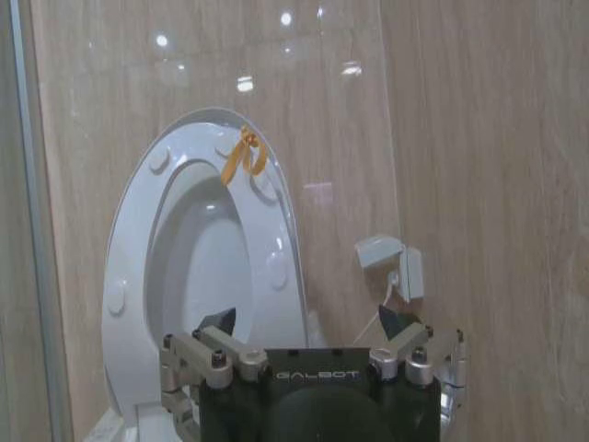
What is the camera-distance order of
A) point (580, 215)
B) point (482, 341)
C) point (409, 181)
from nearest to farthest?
point (580, 215), point (482, 341), point (409, 181)

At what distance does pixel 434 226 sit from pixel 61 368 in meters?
1.106

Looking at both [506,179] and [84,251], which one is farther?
[84,251]

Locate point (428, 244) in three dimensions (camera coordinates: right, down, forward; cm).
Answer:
(33.0, 3.5, 73.9)

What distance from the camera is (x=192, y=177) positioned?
1.987ft

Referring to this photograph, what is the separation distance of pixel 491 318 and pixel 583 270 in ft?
0.648

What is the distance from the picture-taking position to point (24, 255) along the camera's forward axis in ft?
2.810

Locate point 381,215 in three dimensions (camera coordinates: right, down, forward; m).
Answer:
(0.249, -0.022, 0.870)

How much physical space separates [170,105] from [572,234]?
0.960 meters

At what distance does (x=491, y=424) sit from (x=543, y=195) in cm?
34.2

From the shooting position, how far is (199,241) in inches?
25.13

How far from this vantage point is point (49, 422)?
2.866 feet

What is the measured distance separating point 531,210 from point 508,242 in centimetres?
6.2

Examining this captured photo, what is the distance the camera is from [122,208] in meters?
0.576

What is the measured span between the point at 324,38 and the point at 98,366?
1018 millimetres

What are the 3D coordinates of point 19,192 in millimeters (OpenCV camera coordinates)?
(-816, -72, 862)

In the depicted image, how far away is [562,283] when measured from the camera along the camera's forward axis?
1.146 feet

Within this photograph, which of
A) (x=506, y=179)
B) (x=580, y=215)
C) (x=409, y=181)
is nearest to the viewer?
(x=580, y=215)

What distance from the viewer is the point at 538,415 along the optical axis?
0.409m

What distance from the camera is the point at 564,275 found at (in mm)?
345

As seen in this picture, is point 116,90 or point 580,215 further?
point 116,90

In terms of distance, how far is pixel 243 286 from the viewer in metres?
0.620

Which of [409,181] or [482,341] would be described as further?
[409,181]
